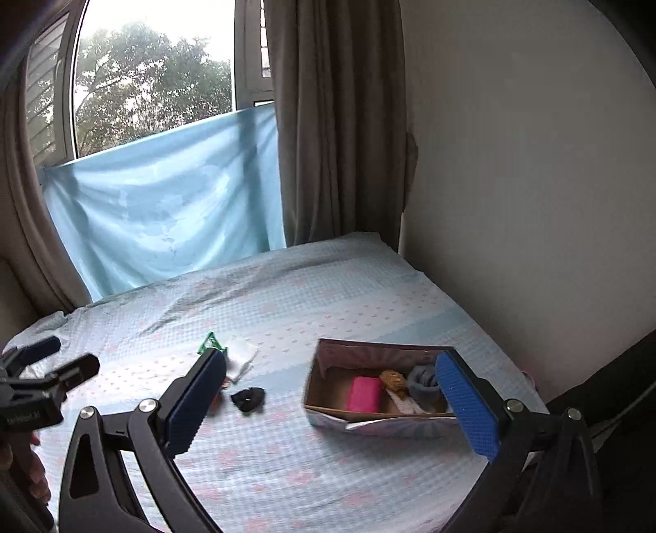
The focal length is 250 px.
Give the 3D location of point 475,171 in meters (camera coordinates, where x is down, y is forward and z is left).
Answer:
(-0.342, 0.650, -0.469)

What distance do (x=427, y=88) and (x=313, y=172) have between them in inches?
22.33

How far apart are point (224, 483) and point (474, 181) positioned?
3.339 ft

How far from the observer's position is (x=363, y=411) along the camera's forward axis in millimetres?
429

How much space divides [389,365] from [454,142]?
2.429ft

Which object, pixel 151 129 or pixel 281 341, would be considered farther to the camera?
pixel 151 129

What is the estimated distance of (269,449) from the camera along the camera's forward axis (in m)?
0.40

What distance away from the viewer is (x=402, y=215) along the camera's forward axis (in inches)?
42.68

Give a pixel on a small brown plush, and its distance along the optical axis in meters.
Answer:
(392, 381), 0.473 meters

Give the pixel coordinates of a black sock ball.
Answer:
(248,399)

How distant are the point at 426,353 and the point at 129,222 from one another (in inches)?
46.90

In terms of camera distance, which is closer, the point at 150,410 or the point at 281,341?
the point at 150,410

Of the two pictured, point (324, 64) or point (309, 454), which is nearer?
point (309, 454)

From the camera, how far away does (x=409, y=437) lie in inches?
15.93

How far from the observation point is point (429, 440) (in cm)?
39.2

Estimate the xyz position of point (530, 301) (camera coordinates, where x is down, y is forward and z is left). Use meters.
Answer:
(0.062, 0.558, -0.587)

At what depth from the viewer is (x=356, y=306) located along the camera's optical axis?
28.45 inches

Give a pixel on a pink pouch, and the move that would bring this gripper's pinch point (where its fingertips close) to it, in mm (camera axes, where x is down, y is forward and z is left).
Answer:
(363, 395), offset (191, 329, -69)

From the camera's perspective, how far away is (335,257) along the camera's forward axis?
2.965 ft

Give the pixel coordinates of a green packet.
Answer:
[211, 344]

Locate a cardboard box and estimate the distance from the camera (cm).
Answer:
(313, 371), 45.5 cm

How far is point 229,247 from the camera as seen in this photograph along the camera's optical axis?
109.3 centimetres

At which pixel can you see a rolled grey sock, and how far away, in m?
(422,381), 0.461 m
